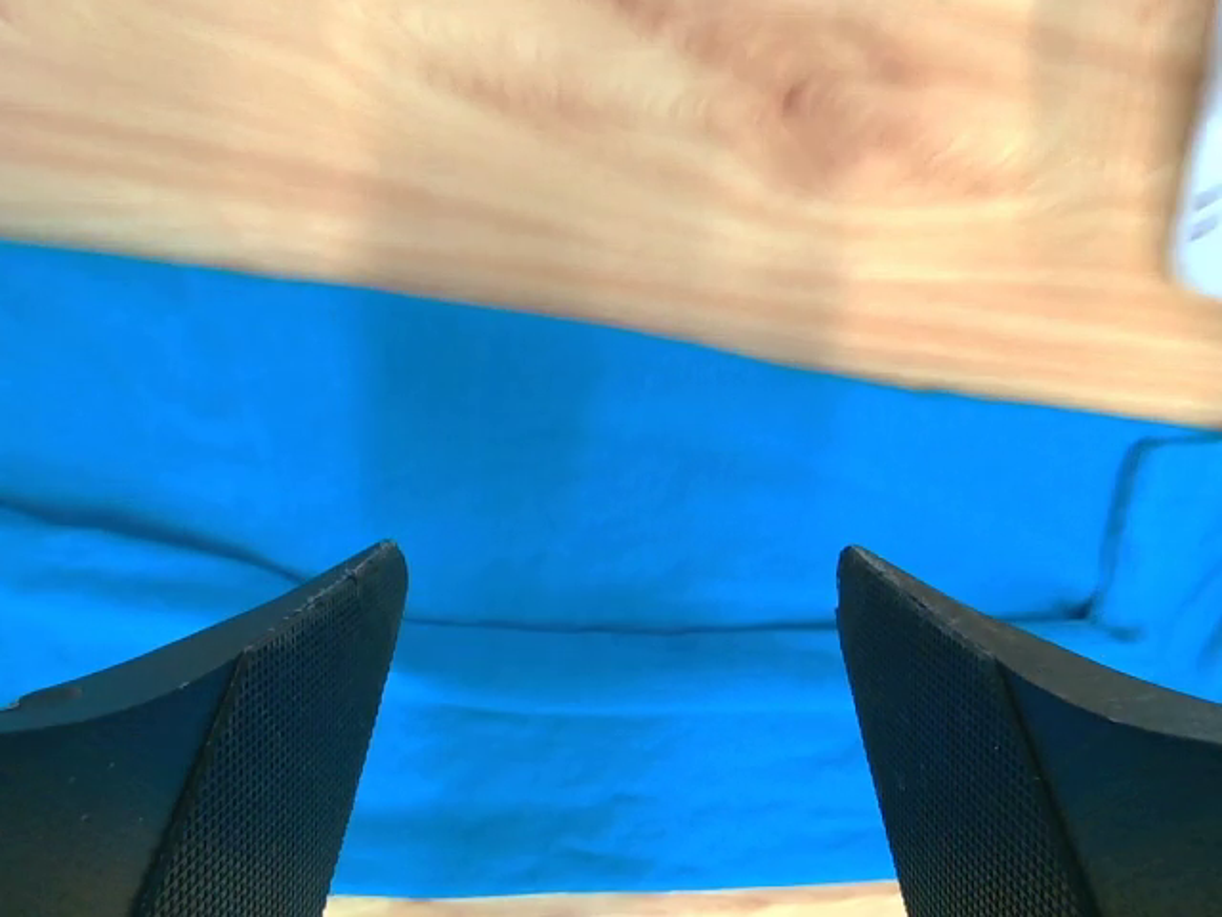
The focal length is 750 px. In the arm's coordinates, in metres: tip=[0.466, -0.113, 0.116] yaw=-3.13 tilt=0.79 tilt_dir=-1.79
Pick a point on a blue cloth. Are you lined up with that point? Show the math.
Blue cloth: pixel (621, 511)
Where the gripper would land if lowered vertically: (554, 499)
Offset right in the picture ≈ 0.022 m
Offset up in the picture ≈ -0.004 m
Picture right, in the arm's axes = (cos(yaw), sin(yaw)) = (cos(-3.13), sin(-3.13)) = (-1.000, -0.012)
Picture up, in the arm's axes = (-sin(yaw), cos(yaw)) = (0.012, -1.000)
Move = offset right · picture right + offset up · picture up = 0.022 · (-1.000, -0.012) + (-0.004) · (0.012, -1.000) = (-0.022, 0.004) m
Goal = tip + move = (0.466, -0.113) + (-0.022, 0.004) = (0.444, -0.109) m
Distance to move = √((-0.022)² + 0.004²) = 0.022 m
Lined up (within 0.02 m)? 0.022 ≥ 0.02, so no
